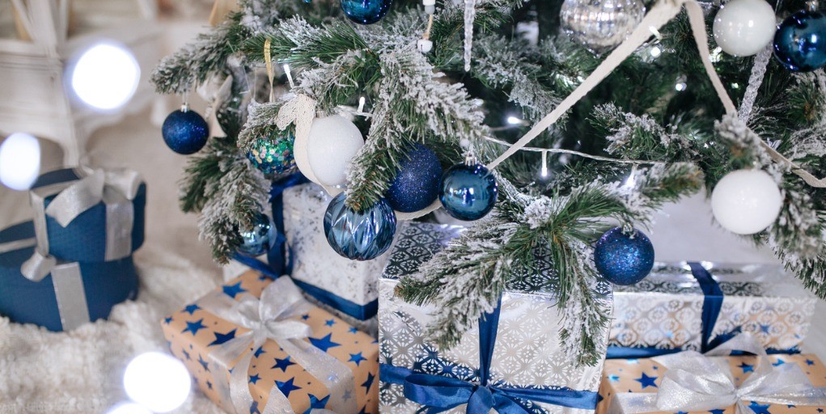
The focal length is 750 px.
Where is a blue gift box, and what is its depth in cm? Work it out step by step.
Pixel: (89, 214)
Opposite edges: (35, 215), (145, 213)
Apparent size = √((145 − 35)² + (215 − 213)²) = 110 px
Actual size ≈ 15.6 cm
Depth = focal length × actual size ÷ apparent size = 750 × 15.6 ÷ 110 = 106.4 cm
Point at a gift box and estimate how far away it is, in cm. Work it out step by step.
Pixel: (709, 308)
Opposite edges: (615, 316), (816, 300)
Apparent size = √((816 − 615)² + (316 − 300)²) = 202 px
Actual size ≈ 25.4 cm
Depth = focal length × actual size ÷ apparent size = 750 × 25.4 ÷ 202 = 94.3 cm
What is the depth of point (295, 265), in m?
1.048
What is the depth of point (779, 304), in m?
0.938
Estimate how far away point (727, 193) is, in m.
0.671
